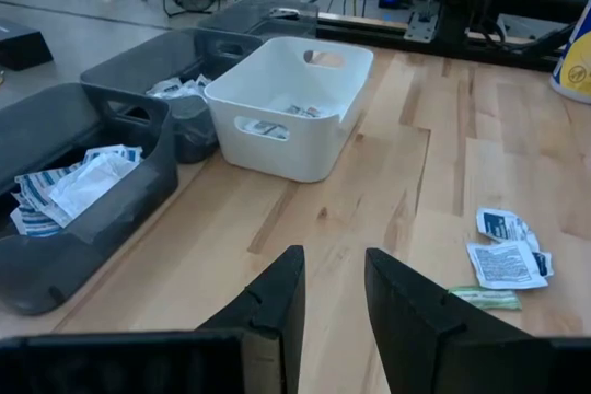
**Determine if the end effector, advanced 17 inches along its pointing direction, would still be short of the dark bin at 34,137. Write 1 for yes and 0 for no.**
0

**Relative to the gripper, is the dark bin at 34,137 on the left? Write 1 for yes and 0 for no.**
1

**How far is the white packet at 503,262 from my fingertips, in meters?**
~0.245 meters

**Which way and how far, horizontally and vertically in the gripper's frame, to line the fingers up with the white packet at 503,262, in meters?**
0.155 meters right / 0.094 meters down

